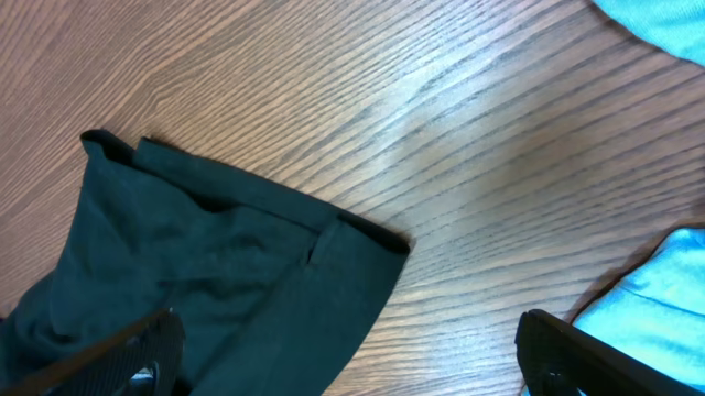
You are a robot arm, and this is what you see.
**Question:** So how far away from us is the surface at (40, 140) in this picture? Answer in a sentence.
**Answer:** The depth is 344mm.

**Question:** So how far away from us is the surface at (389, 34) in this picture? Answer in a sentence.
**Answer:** The depth is 206mm.

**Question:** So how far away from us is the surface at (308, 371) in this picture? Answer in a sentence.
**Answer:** The depth is 291mm.

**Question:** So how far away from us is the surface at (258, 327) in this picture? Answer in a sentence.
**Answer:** The depth is 294mm.

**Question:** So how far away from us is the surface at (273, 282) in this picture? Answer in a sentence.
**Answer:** The depth is 285mm.

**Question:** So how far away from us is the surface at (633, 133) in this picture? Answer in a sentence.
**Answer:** The depth is 177mm.

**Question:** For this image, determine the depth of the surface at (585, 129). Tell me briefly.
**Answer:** Roughly 184mm.

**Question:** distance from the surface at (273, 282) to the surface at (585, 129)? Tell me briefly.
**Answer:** About 233mm apart.

